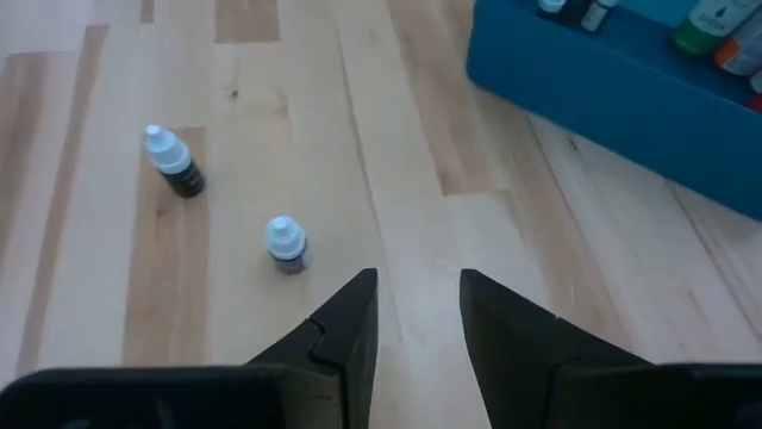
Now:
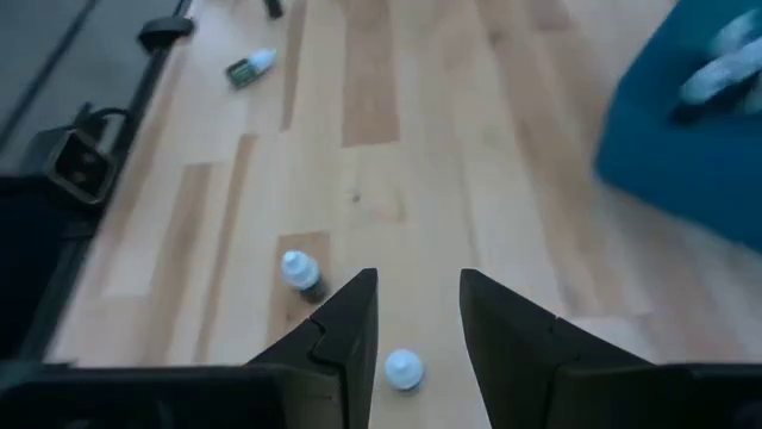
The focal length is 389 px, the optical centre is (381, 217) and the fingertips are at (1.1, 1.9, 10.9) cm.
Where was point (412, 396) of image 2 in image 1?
[297, 273]
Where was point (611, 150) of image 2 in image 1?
[480, 46]
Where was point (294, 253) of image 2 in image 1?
[158, 128]
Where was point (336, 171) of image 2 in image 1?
[209, 66]
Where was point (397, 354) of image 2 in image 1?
[277, 220]
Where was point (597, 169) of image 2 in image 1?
[467, 70]
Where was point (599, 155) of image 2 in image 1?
[469, 52]
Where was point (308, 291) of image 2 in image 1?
[177, 177]
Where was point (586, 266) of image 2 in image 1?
[458, 151]
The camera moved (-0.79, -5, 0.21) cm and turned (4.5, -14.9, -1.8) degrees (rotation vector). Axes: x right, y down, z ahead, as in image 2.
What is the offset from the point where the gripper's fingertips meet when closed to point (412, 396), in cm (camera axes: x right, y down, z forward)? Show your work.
In image 1: (297, 273)
Lens distortion: small
Without the rotation = (297, 273) rotated by (-4.5, 14.9, 1.8) degrees = (397, 302)
Disparity in y = 302 − 396 = -94 px
Pixels from centre = 302 − 217 = 85 px
Depth = (focal length × move down − pixels from centre × move ahead) ÷ disparity = (389 × (-5) − 85 × 0.21) ÷ (-94) = (-1945 − 17.85) ÷ (-94) = -1962.85 ÷ (-94) = 20.9 cm
Right of the camera = (x − centre x) × depth ÷ focal length = (412 − 381) × 20.9 ÷ 389 = 1.7 cm
Down from the camera = (y − centre y) × depth ÷ focal length = (396 − 217) × 20.9 ÷ 389 = 9.6 cm
From the fingertips = (right, down, depth) − fingertips = (1.7, 9.6, 20.9) − (1.1, 1.9, 10.9) = (0.6, 7.7, 10.0) cm
If I closed now, would that point be between the fingertips? no
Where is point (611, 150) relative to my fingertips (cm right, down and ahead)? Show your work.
In image 1: (480, 46)
Lens distortion: small
Without the rotation = (480, 46) rotated by (-4.5, 14.9, 1.8) degrees = (598, 70)
Disparity in y = 70 − 150 = -80 px
Pixels from centre = 70 − 217 = -147 px
Depth = (focal length × move down − pixels from centre × move ahead) ÷ disparity = (389 × (-5) − (-147) × 0.21) ÷ (-80) = (-1945 − (-30.87)) ÷ (-80) = -1914.13 ÷ (-80) = 23.9 cm
Right of the camera ≈ 14.3 cm
Down from the camera ≈ -4.1 cm
From the fingertips = (right, down, depth) − fingertips = (14.3, -4.1, 23.9) − (1.1, 1.9, 10.9) = (13.2, -6.0, 13.0) cm
If I closed now, would that point be between the fingertips? no
